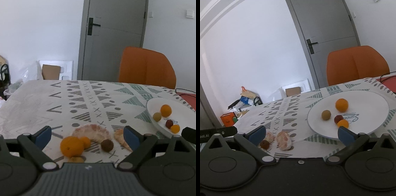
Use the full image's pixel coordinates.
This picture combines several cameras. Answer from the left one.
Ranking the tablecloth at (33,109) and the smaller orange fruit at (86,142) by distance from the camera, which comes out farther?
The tablecloth.

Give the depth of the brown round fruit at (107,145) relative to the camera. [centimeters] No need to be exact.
24 cm.

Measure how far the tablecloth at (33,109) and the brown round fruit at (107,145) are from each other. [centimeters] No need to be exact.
22 cm.

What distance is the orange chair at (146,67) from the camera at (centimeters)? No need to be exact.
86 cm.

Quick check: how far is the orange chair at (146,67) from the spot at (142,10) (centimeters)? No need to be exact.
122 cm.

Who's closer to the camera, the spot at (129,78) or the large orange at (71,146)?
The large orange at (71,146).

